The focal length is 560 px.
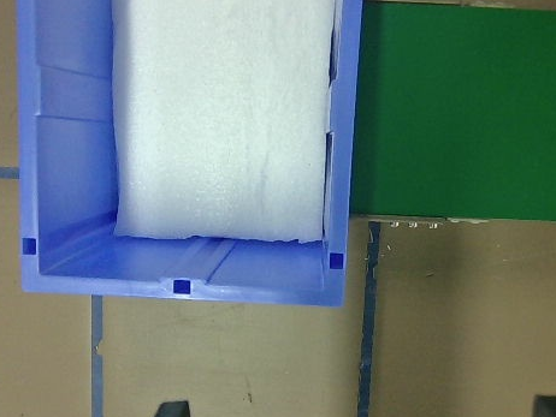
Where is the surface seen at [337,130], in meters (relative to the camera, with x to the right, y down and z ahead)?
(0.036, -0.047, 0.335)

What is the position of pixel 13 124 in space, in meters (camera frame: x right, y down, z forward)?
(-0.222, -0.071, 0.486)

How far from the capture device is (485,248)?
18.63 inches

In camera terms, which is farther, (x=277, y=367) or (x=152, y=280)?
(x=277, y=367)

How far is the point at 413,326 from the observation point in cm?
48.7

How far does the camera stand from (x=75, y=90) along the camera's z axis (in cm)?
39.1

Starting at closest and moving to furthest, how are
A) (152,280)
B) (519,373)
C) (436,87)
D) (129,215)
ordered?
(152,280) → (436,87) → (129,215) → (519,373)

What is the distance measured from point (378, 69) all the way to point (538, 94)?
4.55 inches

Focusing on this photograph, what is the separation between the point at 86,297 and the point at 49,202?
0.531 ft

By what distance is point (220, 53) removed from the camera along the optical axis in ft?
1.43

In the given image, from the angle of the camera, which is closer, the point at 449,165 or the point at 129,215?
the point at 449,165

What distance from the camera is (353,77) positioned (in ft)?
1.08

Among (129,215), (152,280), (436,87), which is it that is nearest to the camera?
(152,280)

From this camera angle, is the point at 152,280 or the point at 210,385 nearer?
the point at 152,280

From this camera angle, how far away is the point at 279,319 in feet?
1.62

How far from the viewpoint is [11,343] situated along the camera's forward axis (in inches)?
20.20

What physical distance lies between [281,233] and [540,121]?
212 mm

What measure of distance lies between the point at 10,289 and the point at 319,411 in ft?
0.97

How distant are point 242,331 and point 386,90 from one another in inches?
9.65

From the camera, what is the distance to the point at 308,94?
43.3cm

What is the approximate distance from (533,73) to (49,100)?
32.5 cm

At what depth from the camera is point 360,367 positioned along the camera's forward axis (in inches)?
19.49

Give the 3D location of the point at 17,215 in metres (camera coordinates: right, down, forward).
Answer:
(-0.224, 0.006, 0.497)
